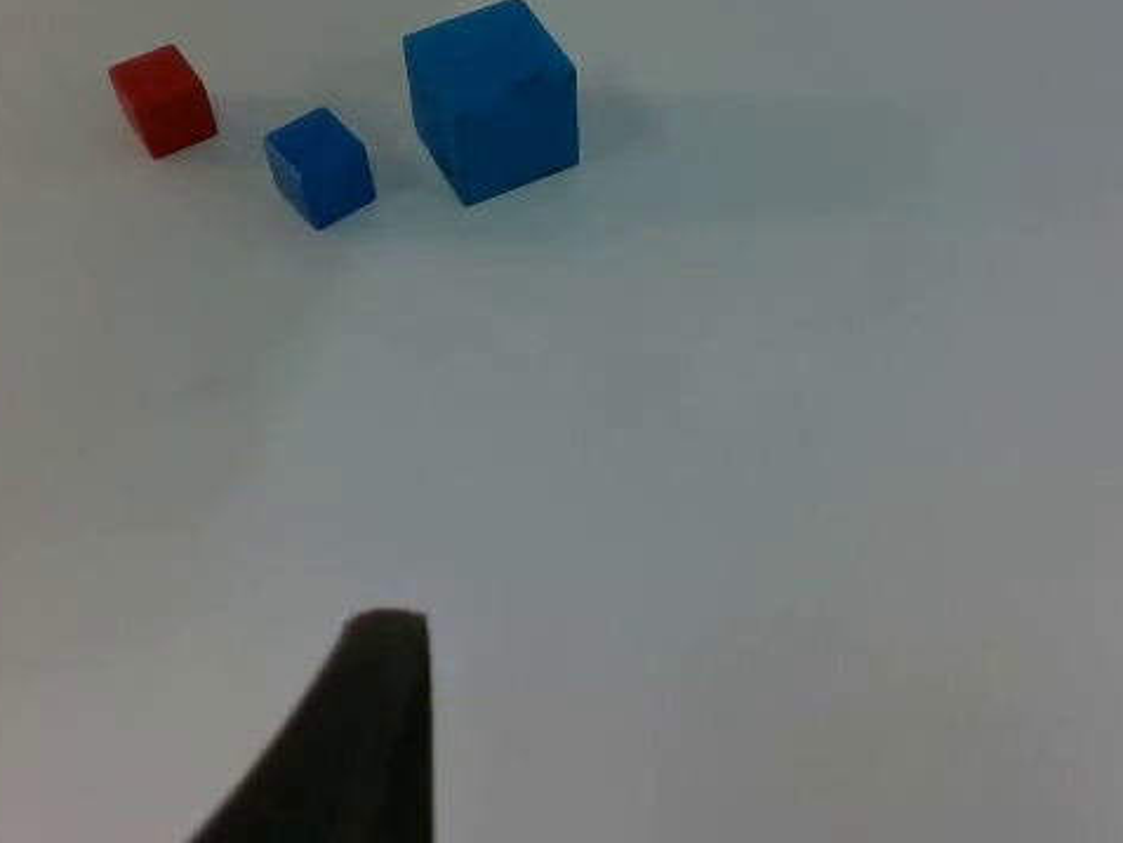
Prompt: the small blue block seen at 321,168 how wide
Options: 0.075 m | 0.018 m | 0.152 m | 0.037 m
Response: 0.037 m

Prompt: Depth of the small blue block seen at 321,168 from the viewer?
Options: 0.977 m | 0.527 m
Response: 0.527 m

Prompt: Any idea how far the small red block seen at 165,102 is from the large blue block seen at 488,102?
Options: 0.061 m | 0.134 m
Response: 0.134 m

